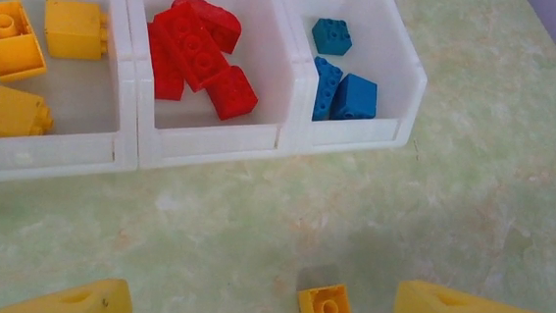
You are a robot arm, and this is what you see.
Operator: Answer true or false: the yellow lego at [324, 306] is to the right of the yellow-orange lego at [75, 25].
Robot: true
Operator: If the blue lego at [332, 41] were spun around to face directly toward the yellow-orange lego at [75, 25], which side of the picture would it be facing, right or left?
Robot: left
